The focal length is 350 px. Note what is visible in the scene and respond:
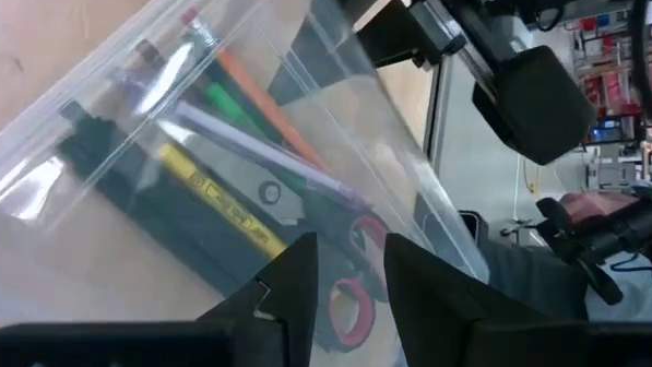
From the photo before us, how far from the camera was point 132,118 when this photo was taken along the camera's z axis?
141 millimetres

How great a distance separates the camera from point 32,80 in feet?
0.39

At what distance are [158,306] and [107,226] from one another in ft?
0.13

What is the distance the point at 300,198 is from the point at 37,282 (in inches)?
4.89

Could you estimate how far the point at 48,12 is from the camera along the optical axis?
0.12 meters

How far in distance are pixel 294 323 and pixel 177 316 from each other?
110 millimetres

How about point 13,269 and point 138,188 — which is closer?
point 13,269

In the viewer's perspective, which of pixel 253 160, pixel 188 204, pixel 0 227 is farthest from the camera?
pixel 253 160

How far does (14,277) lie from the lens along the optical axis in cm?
11.2

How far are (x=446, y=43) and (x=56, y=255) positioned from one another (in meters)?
0.16

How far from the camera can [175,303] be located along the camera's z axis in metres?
0.15

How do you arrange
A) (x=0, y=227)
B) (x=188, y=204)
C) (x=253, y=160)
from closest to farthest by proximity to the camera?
(x=0, y=227) → (x=188, y=204) → (x=253, y=160)

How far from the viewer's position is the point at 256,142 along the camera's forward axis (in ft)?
0.60

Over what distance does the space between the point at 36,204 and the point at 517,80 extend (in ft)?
0.58

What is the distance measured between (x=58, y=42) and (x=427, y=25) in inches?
5.36

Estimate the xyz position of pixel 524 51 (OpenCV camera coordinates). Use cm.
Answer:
(7.6, -5.0, 13.6)

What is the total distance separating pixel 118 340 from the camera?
0.03 m

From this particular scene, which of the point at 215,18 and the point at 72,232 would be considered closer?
the point at 72,232

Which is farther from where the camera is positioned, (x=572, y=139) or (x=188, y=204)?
(x=188, y=204)

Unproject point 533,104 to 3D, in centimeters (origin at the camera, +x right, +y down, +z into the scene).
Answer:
(7.8, -3.0, 13.4)

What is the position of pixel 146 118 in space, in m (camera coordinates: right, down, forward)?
(-0.074, -0.027, 0.145)

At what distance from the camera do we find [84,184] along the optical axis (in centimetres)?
12.8

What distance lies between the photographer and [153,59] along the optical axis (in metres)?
0.15
